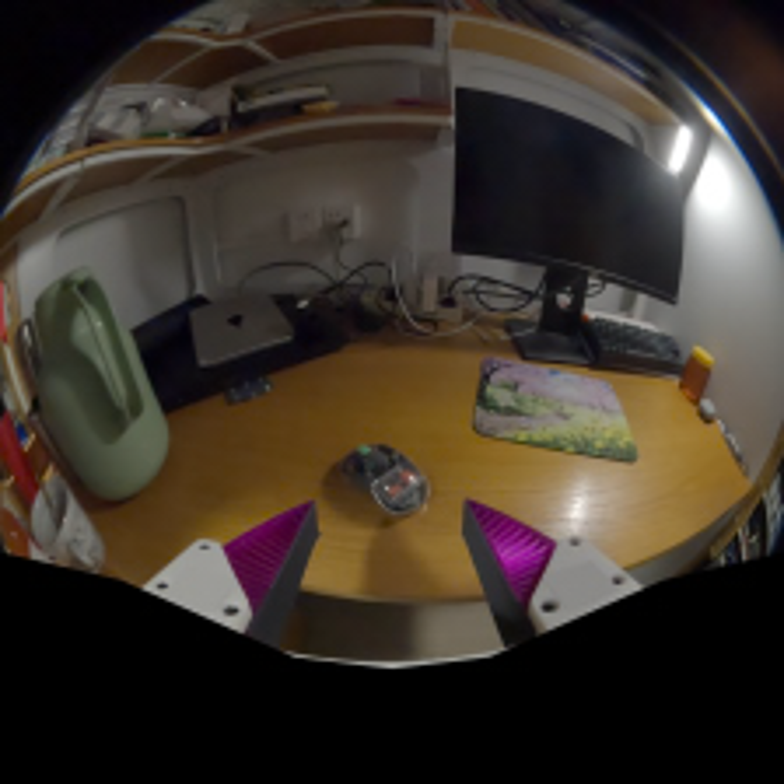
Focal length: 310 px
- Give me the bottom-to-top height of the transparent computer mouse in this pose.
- 1.1 in
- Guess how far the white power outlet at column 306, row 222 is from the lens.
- 25.6 in
